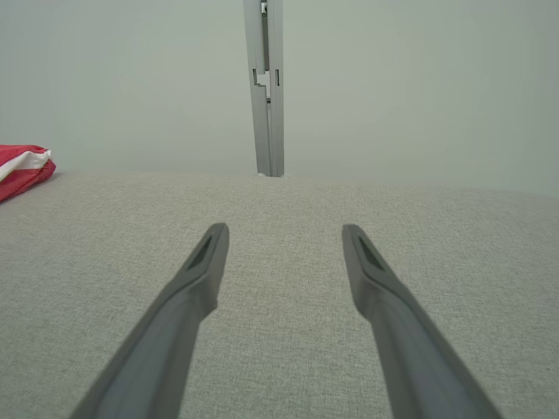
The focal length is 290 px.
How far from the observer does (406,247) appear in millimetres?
298

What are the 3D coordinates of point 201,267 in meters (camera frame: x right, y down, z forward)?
(-0.023, 0.017, 0.084)

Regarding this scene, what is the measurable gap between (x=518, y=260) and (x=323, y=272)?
19.7 cm

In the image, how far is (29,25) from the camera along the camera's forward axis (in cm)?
67.0

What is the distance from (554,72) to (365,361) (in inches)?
28.99

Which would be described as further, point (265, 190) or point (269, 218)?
point (265, 190)

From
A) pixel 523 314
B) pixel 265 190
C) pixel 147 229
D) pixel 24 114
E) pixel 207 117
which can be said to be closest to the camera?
pixel 523 314

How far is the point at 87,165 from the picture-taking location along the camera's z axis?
0.85 meters

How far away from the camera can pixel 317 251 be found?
11.49 inches

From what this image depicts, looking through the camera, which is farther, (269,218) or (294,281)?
(269,218)

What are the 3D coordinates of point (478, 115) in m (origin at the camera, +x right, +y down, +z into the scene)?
(0.443, -0.210, 0.635)

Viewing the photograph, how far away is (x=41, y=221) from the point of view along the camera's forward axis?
0.36 meters

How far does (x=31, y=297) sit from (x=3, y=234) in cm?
14.8

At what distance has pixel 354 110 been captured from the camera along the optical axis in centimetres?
66.9

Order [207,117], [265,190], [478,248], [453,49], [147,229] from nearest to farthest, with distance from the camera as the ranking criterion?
[478,248], [147,229], [265,190], [453,49], [207,117]

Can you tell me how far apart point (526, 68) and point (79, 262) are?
0.84 metres

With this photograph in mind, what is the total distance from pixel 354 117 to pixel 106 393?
2.319 feet

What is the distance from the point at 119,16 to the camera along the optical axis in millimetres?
635

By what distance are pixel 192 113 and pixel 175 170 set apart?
0.591ft

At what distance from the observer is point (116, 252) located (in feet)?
0.98

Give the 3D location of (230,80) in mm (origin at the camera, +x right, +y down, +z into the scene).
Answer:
(-117, -307, 677)

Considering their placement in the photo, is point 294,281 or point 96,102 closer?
point 294,281

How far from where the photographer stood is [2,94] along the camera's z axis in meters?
0.78
